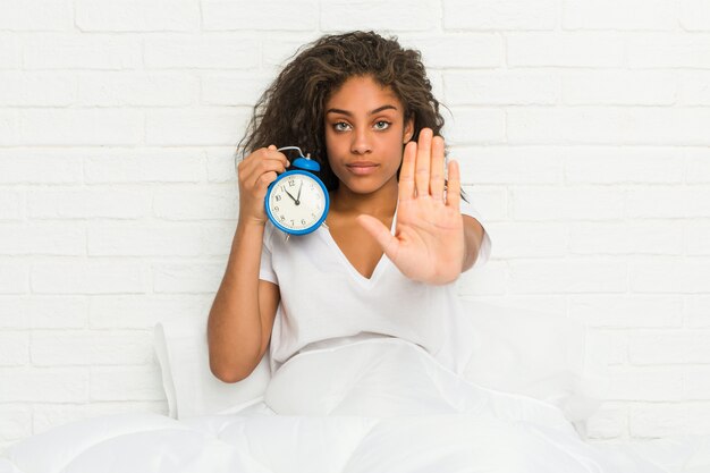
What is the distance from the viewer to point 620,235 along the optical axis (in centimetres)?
201

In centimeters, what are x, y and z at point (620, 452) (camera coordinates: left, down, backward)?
(-47, 38, -150)

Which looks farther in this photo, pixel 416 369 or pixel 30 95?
pixel 30 95

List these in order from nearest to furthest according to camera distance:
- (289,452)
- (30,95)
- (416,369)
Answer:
(289,452)
(416,369)
(30,95)

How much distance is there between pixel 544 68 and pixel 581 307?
565mm

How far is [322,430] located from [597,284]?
969 mm

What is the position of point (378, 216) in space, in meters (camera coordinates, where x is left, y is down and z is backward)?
(-0.05, -0.04, -1.84)

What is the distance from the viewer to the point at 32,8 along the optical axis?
195 cm

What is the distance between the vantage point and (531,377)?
1870 millimetres

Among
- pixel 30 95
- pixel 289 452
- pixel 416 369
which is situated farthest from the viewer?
pixel 30 95

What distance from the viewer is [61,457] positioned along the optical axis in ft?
4.02

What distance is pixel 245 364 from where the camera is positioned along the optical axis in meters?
1.81

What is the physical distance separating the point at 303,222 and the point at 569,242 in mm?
673

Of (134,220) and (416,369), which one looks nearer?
(416,369)

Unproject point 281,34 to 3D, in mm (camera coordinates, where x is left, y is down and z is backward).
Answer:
(166, -457, -1939)

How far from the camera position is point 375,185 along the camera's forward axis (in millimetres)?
1757

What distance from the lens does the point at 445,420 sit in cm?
122

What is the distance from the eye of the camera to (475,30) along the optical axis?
6.40 feet

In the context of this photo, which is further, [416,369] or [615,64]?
[615,64]

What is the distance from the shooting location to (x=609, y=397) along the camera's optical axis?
6.63 feet

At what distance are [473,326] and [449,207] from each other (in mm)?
481

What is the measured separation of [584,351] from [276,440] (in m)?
0.90

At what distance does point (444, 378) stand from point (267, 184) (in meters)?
0.53
